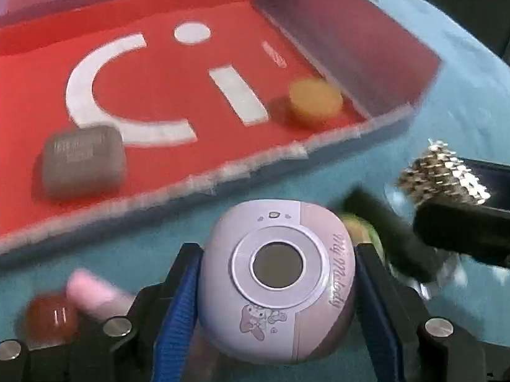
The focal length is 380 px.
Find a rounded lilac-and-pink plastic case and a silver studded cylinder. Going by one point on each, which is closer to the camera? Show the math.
Rounded lilac-and-pink plastic case: pixel (279, 281), depth: about 9.9 cm
Silver studded cylinder: pixel (443, 179), depth: about 12.9 cm
Comparison: 9.9 < 12.9
Closer to the camera: rounded lilac-and-pink plastic case
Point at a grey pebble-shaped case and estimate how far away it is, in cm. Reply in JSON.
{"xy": [82, 160], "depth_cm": 18.4}
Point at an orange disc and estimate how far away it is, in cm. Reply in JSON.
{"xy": [315, 100], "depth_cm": 25.7}
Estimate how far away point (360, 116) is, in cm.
28.1
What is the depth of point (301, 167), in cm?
22.1
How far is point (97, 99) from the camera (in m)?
0.25
